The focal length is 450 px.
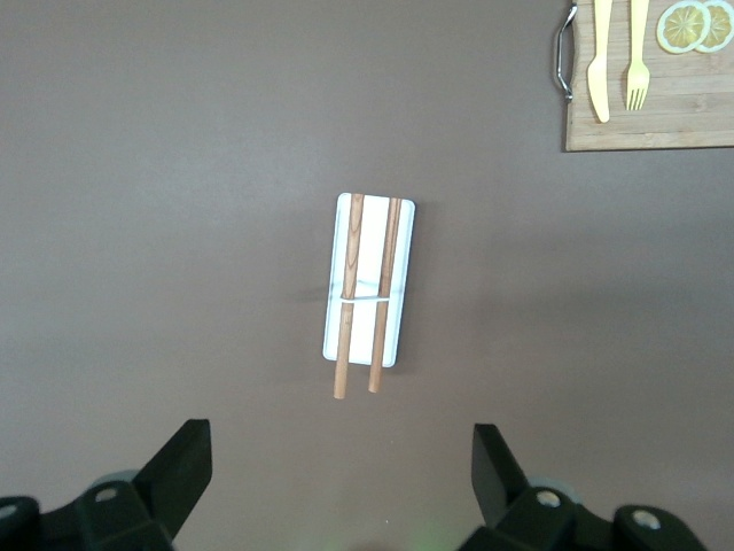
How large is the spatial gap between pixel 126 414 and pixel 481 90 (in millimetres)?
709

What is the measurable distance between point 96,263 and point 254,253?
237mm

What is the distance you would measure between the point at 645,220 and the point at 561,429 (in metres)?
0.322

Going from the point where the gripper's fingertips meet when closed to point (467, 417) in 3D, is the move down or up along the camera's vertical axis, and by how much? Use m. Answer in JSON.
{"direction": "down", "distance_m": 0.142}

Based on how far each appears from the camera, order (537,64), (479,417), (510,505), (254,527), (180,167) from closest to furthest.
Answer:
(510,505) < (537,64) < (180,167) < (479,417) < (254,527)

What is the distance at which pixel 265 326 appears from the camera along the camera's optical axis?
2.148 ft

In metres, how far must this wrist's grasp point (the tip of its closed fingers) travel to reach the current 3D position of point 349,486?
0.589

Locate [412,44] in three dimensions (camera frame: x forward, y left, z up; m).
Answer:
(0.579, -0.055, 0.309)

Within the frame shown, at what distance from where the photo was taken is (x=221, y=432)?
68.7 cm

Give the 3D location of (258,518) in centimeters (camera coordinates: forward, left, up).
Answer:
(71.0, 18.0, -38.2)

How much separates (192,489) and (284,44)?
591 mm

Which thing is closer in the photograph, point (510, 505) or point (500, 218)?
point (510, 505)

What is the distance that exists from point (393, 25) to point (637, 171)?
1.237 feet

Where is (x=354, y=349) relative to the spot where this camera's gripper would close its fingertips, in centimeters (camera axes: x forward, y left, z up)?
(45.6, 1.1, -3.4)

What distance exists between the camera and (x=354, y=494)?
694 mm

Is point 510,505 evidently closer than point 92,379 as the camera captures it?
Yes

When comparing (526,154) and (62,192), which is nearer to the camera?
(526,154)

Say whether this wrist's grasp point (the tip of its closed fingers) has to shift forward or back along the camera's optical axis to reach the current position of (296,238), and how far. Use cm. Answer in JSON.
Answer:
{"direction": "forward", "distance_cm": 46.6}

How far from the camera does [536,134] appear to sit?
1.938 ft

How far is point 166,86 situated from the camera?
603 millimetres

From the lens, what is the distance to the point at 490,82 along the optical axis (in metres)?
0.582

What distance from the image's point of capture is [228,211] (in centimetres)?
62.8

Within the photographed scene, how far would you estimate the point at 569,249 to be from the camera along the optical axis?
0.614 m

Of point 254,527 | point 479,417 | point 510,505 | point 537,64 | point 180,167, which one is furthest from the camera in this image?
point 254,527

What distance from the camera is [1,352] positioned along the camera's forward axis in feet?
2.234

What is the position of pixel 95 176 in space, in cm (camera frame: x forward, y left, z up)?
(62.9, 39.2, 14.9)

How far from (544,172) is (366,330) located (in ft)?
1.053
